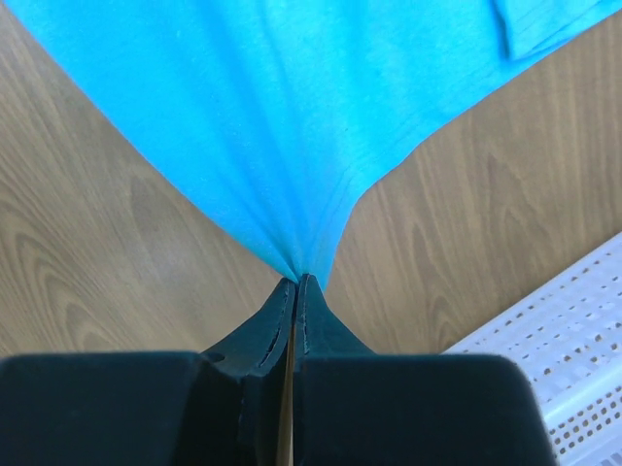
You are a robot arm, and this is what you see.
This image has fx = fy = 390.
Is the separation between the surface at (584, 78) and the camera under 39 cm?
[A] Yes
[B] No
[A]
Has the t-shirt located at (293, 106) got more than 40 cm of space between it and the camera?
[A] No
[B] Yes
[A]
How far does the t-shirt located at (293, 106) sit from the surface at (584, 78)?
[A] 18.2 cm
[B] 5.7 cm
[C] 10.2 cm
[A]
What depth would a depth sensor at the camera report for the surface at (227, 311)?
[A] 45.4 cm
[B] 159.4 cm
[C] 24.2 cm
[D] 85.1 cm
[C]
Do you think the surface at (260, 346) or the surface at (132, 316) is closer to the camera?
[A] the surface at (260, 346)
[B] the surface at (132, 316)
[A]
